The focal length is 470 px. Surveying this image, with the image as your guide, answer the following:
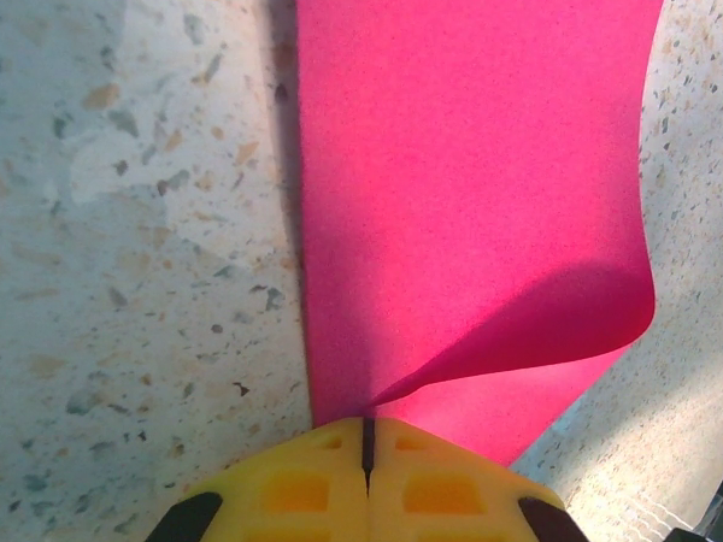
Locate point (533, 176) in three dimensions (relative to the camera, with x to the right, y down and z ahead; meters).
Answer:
(0.038, -0.021, 0.104)

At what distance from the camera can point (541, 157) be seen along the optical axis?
103 mm

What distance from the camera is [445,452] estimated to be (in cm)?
7.4

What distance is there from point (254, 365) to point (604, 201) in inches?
3.99

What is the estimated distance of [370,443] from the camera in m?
0.078

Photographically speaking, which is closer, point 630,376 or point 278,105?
point 278,105

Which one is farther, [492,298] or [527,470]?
[527,470]

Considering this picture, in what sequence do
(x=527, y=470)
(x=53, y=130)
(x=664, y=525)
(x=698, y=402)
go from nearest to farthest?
1. (x=53, y=130)
2. (x=527, y=470)
3. (x=698, y=402)
4. (x=664, y=525)

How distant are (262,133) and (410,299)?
0.047 m

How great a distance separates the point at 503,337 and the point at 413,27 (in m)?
0.077

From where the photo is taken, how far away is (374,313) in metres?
0.090

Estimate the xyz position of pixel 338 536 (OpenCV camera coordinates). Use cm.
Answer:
(-0.3, 3.1, 5.4)

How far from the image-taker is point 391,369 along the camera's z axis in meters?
0.097

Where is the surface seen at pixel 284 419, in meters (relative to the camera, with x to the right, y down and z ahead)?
(-0.013, 0.026, 0.081)

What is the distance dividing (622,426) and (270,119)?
21.2 centimetres

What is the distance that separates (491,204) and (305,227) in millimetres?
47

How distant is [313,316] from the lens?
78 mm

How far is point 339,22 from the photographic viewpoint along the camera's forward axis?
0.062 metres

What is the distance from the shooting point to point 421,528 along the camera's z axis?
0.057 metres

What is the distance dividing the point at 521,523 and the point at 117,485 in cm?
5.5

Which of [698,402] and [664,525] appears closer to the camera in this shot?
[698,402]

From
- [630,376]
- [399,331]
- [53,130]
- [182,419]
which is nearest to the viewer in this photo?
[53,130]

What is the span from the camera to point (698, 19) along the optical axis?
11.7 centimetres
